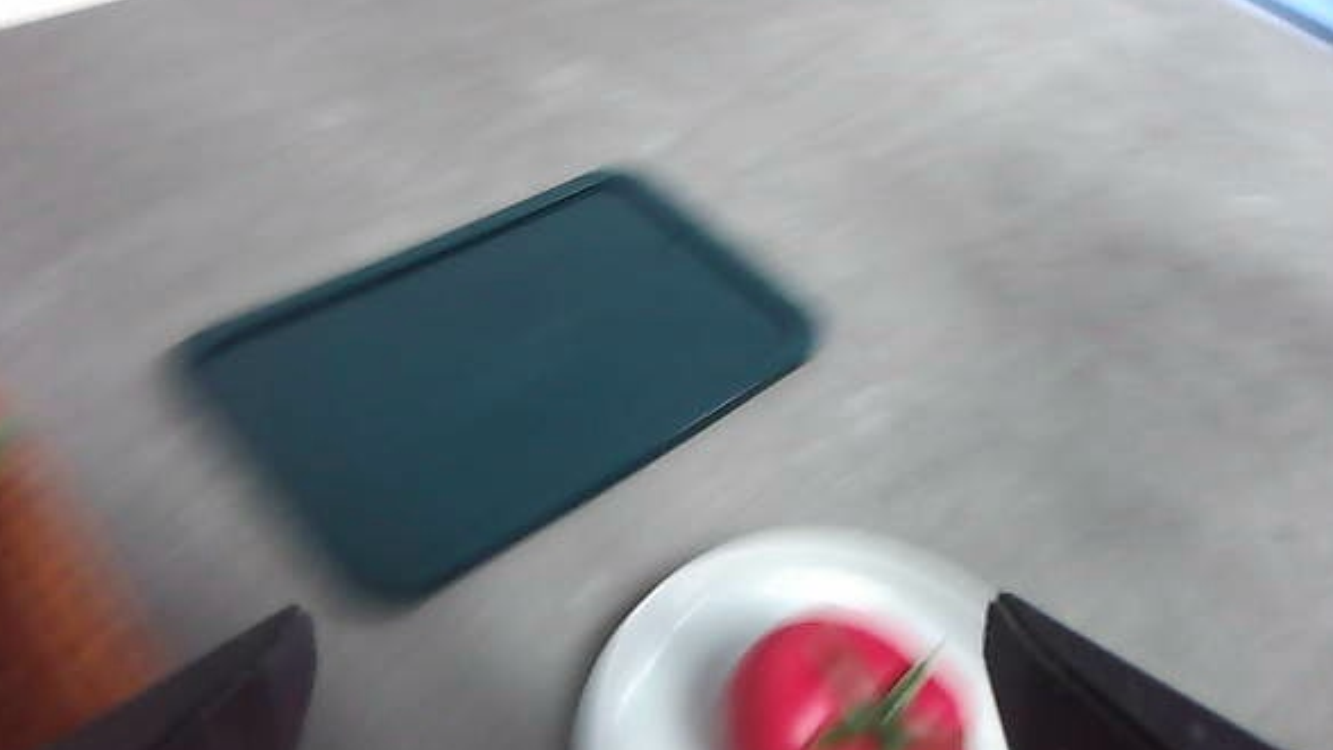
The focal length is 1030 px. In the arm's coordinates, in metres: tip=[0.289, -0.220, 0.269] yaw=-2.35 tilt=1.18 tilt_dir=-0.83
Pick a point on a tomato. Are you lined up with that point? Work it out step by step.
Tomato: at (846, 737)
Going straight down, the gripper lands: below the image
Error right in the image ≈ 0.078 m
Error up in the image ≈ 0.088 m
Image right, in the arm's axes = (cos(yaw), sin(yaw)) = (cos(-2.35), sin(-2.35)) = (-0.703, -0.711)
Image up, in the arm's axes = (-sin(yaw), cos(yaw)) = (0.711, -0.703)
Move = error right × image right + error up × image up = 0.078 × (-0.703, -0.711) + 0.088 × (0.711, -0.703) = (0.008, -0.117) m
Target = tip + move = (0.289, -0.220) + (0.008, -0.117) = (0.297, -0.337) m
Length of the move = √(0.008² + (-0.117)²) = 0.117 m
Lined up (within 0.02 m)? 0.117 ≥ 0.02, so no
